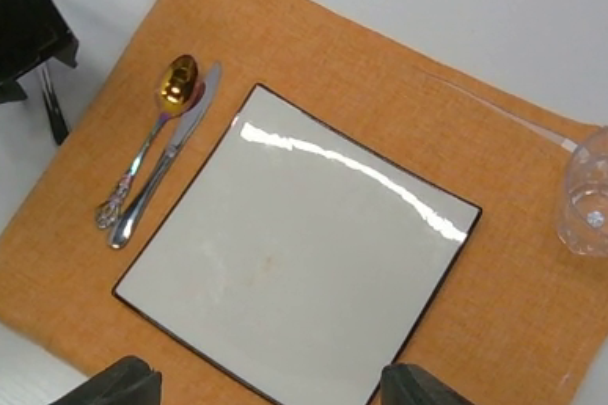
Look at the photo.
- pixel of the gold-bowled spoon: x=179, y=80
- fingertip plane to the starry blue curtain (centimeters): Starry blue curtain not found
